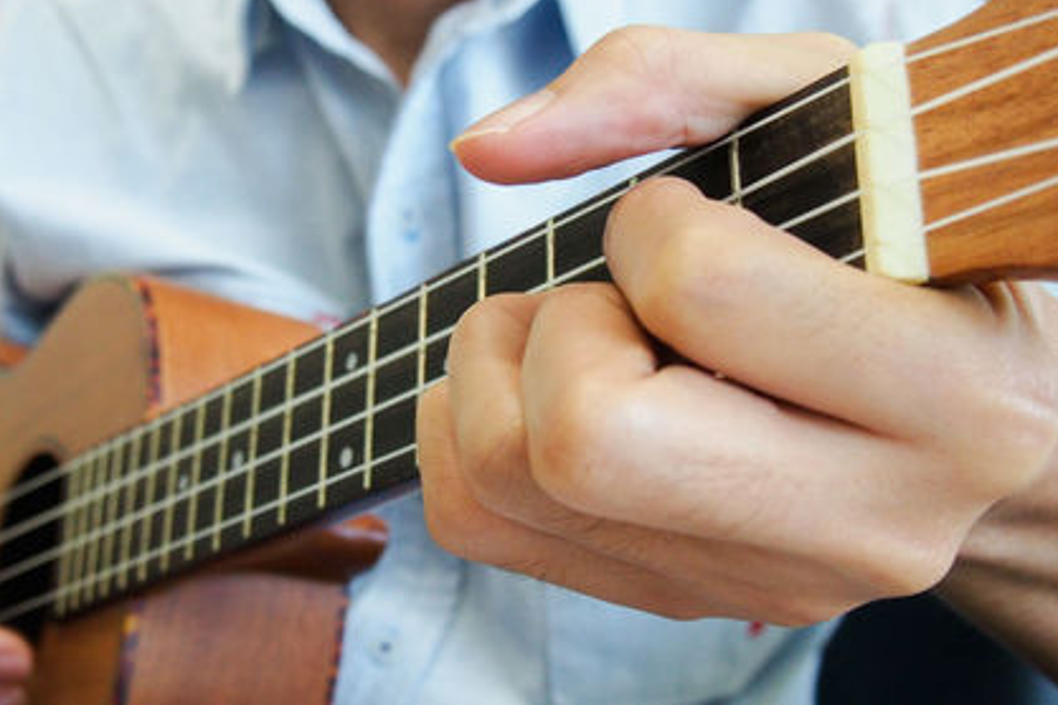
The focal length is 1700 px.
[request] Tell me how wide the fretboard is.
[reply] approximately 3.7 cm
